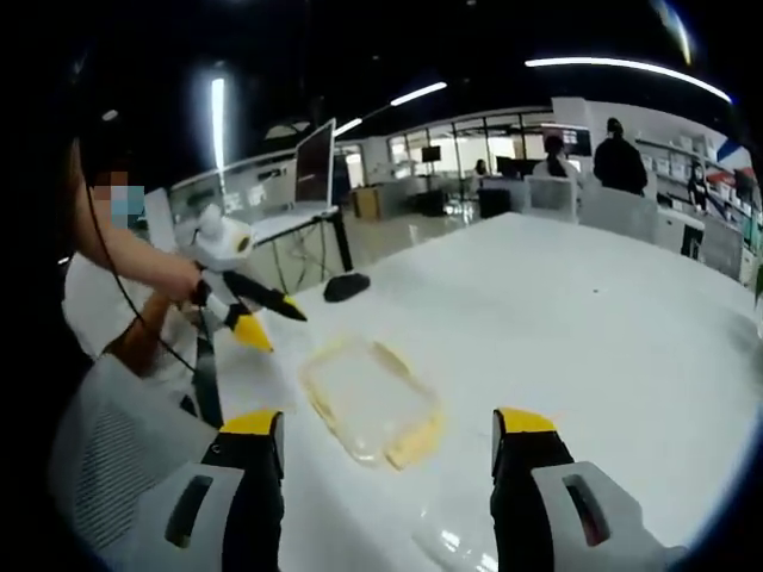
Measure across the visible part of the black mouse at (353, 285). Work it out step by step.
True span ≈ 9.6 cm
Edge pixels: (325, 292), (370, 282)
Span in pixels = √((370 - 325)² + (292 - 282)²) = 46 px
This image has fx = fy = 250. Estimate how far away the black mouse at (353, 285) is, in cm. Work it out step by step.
Distance from the camera = focal length · true span / span in pixels = 250 · 9.6 / 46 = 52.2 cm
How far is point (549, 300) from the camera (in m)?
0.369
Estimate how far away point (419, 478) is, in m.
0.171
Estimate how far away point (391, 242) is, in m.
3.495
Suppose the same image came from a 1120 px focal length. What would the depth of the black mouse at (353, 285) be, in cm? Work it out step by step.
Distance from the camera = focal length · true span / span in pixels = 1120 · 9.6 / 46 = 233.7 cm
